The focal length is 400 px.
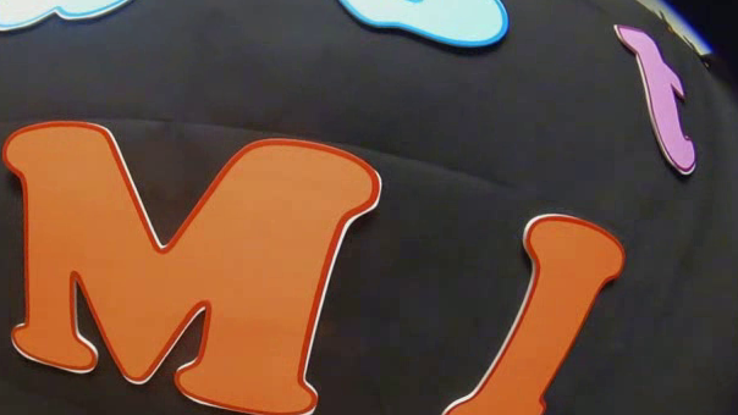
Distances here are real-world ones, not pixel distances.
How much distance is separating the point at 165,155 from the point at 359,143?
0.516ft

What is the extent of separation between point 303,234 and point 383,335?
125 millimetres

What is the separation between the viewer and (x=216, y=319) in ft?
0.972

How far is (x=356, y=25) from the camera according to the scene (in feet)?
1.049

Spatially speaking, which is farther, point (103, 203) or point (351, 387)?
point (351, 387)

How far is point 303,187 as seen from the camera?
0.304 metres

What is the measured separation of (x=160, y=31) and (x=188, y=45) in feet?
0.114

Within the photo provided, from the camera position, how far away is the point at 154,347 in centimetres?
28.7

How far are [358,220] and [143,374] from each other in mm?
258

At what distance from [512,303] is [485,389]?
0.353 ft

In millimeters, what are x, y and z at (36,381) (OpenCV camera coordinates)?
(-351, 206, 266)

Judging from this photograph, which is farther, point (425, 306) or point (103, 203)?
point (425, 306)

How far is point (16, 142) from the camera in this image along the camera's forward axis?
0.252m

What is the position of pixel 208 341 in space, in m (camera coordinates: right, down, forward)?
(-0.135, 0.131, 0.297)

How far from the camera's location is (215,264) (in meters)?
0.292

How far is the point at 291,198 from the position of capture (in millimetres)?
302

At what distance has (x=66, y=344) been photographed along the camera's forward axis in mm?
270

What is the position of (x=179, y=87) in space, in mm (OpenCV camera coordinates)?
(-144, -123, 289)

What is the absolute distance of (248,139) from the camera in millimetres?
299
